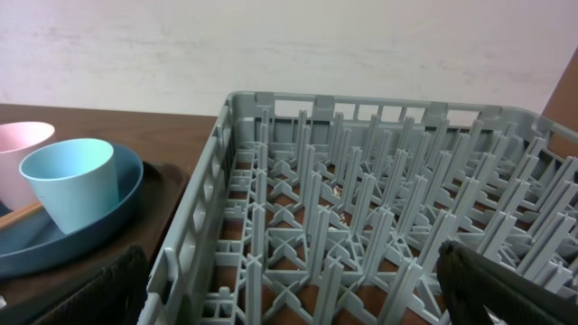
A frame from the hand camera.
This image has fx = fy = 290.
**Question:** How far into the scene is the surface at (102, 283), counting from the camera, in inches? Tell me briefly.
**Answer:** Approximately 2.9 inches.

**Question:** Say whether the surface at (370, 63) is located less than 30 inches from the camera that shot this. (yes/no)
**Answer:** Yes.

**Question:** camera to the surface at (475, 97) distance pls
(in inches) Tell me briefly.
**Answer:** Approximately 23.0 inches.

